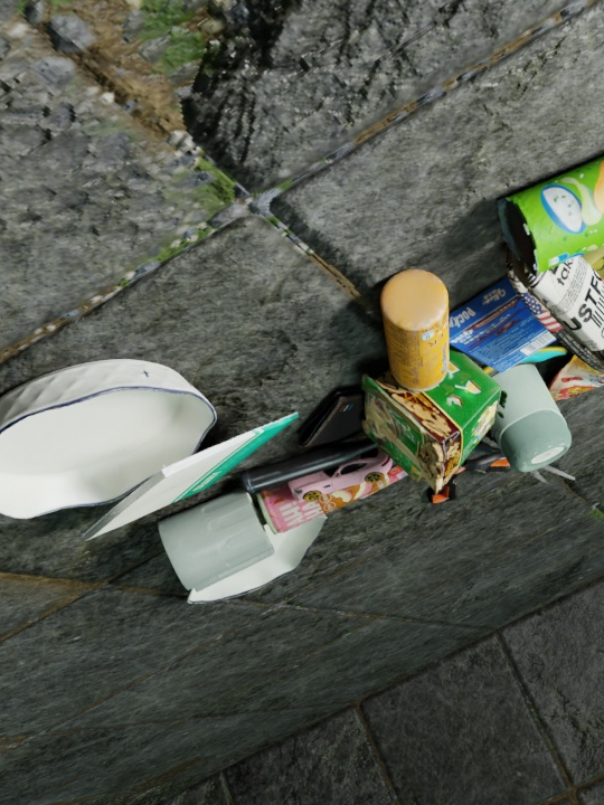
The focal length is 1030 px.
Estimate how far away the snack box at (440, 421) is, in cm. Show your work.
Edge pixels: (364, 376), (461, 471)
Real size ≈ 13.8 cm
Size in pixels = √((461 - 364)² + (471 - 376)²) = 136 px
Distance from the camera = focal length · real size / size in pixels = 1030 · 13.8 / 136 = 104.5 cm
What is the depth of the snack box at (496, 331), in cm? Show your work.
Edge pixels: (451, 345), (521, 296)
Real size ≈ 8.7 cm
Size in pixels = √((521 - 451)² + (345 - 296)²) = 85 px
Distance from the camera = focal length · real size / size in pixels = 1030 · 8.7 / 85 = 105.4 cm
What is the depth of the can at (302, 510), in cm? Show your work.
Edge pixels: (263, 517), (387, 475)
Real size ≈ 15.2 cm
Size in pixels = √((387 - 263)² + (517 - 475)²) = 131 px
Distance from the camera = focal length · real size / size in pixels = 1030 · 15.2 / 131 = 119.5 cm
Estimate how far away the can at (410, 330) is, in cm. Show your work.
Edge pixels: (414, 269), (414, 391)
Real size ≈ 11.1 cm
Size in pixels = 391 - 269 = 122 px
Distance from the camera = focal length · real size / size in pixels = 1030 · 11.1 / 122 = 93.7 cm
